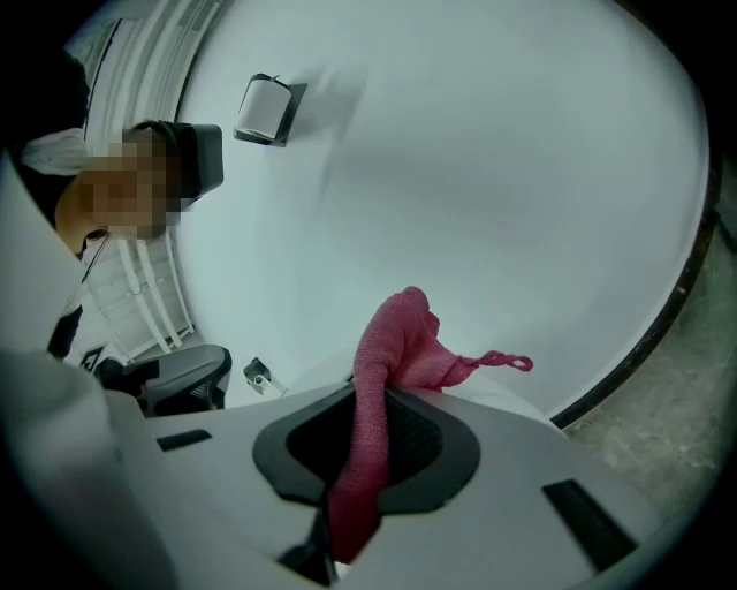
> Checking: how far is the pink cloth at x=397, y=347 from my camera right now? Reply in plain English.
In camera coordinates, the pink cloth at x=397, y=347 has a depth of 11.0 centimetres.
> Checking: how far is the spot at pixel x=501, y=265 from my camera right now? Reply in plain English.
In camera coordinates, the spot at pixel x=501, y=265 has a depth of 24.3 centimetres.
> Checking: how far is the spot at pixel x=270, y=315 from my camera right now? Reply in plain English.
In camera coordinates, the spot at pixel x=270, y=315 has a depth of 59.9 centimetres.
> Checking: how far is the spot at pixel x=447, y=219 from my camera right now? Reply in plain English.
In camera coordinates, the spot at pixel x=447, y=219 has a depth of 25.8 centimetres.
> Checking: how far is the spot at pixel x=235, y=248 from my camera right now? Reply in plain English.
In camera coordinates, the spot at pixel x=235, y=248 has a depth of 56.2 centimetres.
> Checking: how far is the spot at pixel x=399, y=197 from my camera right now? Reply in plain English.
In camera coordinates, the spot at pixel x=399, y=197 has a depth of 27.6 centimetres.
